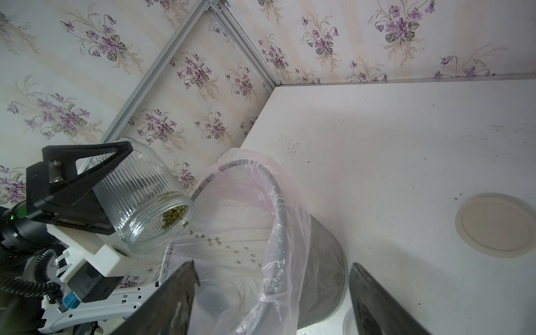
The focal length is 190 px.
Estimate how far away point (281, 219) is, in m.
0.20
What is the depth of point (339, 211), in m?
0.44
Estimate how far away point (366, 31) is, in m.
0.48
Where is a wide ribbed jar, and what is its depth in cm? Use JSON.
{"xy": [142, 197], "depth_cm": 21.5}
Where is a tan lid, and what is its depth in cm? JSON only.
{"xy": [479, 228], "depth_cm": 29.6}
